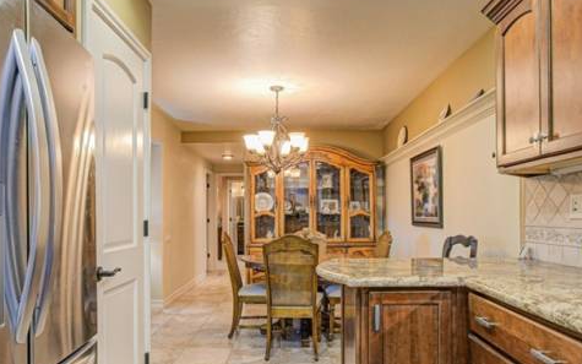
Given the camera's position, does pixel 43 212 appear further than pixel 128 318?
No

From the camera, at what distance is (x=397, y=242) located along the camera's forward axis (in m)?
5.29

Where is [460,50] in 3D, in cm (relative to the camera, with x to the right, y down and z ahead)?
(136, -105, 342)

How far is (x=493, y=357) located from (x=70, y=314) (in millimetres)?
1468

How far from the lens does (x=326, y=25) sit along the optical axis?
2.93 m

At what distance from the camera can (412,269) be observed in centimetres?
205

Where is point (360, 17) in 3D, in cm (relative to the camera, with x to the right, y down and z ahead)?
(47, -108, 284)

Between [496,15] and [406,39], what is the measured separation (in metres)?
1.00

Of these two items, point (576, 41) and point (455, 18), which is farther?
point (455, 18)

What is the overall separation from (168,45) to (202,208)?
4.93 meters

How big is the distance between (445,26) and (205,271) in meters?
6.44

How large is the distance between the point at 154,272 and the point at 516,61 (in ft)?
14.7

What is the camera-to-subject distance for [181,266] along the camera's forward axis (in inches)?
242

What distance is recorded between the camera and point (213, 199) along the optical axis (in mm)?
9022

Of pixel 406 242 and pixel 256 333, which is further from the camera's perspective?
pixel 406 242

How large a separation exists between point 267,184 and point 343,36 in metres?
3.14

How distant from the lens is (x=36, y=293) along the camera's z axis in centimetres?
101

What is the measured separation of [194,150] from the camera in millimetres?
6847

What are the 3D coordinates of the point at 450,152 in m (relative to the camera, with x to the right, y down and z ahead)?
(1.40, -0.25, 3.67)

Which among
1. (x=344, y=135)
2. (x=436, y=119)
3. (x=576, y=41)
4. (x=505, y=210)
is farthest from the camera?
(x=344, y=135)

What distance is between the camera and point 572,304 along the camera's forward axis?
1222 mm

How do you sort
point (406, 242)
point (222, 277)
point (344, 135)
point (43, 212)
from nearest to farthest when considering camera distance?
point (43, 212) < point (406, 242) < point (344, 135) < point (222, 277)

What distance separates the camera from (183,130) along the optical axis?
6201 millimetres
